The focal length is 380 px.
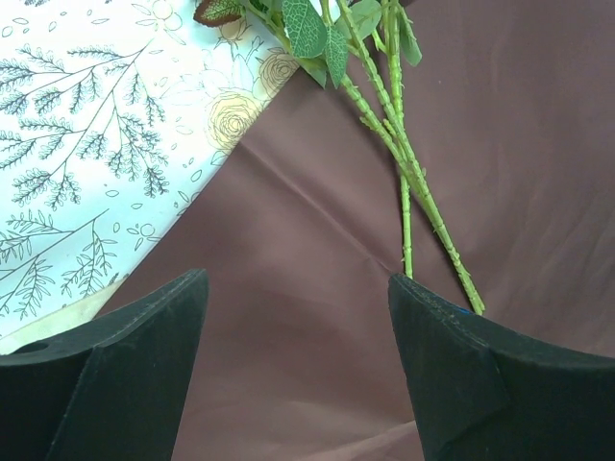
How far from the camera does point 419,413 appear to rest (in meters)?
0.11

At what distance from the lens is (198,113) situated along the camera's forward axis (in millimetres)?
223

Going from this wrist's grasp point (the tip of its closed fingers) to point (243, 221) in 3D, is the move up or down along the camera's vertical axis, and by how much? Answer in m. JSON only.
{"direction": "up", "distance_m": 0.026}

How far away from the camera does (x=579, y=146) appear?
294 mm

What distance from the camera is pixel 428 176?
0.875 feet

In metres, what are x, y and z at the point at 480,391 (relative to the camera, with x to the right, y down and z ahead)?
(0.035, 0.031, 0.073)

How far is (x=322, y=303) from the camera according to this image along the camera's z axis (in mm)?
266

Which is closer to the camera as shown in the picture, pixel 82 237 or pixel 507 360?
pixel 507 360

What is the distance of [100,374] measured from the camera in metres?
0.07

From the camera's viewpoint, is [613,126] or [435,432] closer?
[435,432]

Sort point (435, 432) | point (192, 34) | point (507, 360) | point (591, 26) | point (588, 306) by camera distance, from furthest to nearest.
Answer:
point (588, 306) > point (591, 26) > point (192, 34) > point (435, 432) > point (507, 360)

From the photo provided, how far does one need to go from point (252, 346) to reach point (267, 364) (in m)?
0.02

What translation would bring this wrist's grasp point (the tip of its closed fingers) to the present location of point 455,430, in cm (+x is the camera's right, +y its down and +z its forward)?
(3.7, 2.7, -6.5)

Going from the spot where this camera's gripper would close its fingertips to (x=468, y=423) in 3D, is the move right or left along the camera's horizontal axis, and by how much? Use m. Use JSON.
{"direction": "right", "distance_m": 0.037}

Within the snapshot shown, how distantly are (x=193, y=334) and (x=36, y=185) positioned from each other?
0.495 ft

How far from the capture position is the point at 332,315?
10.66 inches

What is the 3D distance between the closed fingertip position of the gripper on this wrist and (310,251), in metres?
0.11

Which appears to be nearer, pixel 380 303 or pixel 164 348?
pixel 164 348

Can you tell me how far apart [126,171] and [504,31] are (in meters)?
0.27

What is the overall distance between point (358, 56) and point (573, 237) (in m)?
0.25

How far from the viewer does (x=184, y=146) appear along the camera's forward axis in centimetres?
22.5

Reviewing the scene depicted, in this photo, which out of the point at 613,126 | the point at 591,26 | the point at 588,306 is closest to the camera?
the point at 591,26

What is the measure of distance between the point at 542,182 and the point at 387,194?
5.28 inches

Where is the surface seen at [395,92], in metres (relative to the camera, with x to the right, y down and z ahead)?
(0.059, -0.088, 0.233)

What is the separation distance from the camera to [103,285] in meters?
0.23

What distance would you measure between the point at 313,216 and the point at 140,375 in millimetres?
174

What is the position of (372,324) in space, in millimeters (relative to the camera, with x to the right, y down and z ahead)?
(54, 67, 281)
